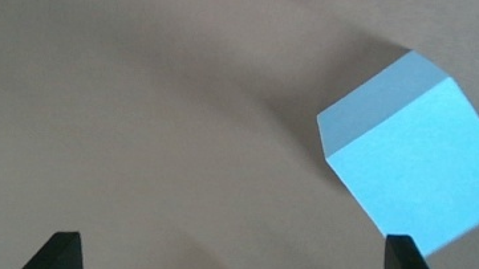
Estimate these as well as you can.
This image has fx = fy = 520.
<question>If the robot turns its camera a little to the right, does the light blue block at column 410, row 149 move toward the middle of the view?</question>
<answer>yes</answer>
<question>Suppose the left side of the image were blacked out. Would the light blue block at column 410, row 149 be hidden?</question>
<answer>no</answer>
